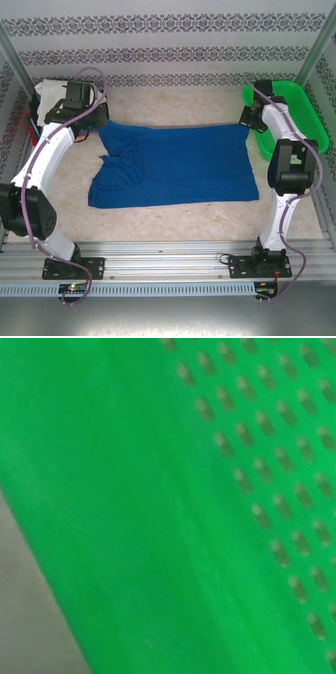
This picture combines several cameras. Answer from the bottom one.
From the viewpoint of this photo, the point at (321, 558) is 18 centimeters away.
The distance separating the point at (29, 557) and the point at (321, 558) is roughly 9 centimeters.
The distance separating the point at (214, 506) and the point at (325, 558) is roughly 4 centimeters.
A straight line from the point at (315, 421) to the point at (25, 607) would be 10 centimeters long.
